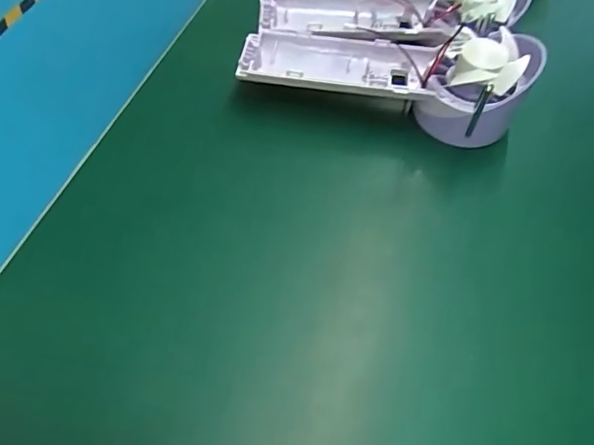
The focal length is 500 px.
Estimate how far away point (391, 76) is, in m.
0.288
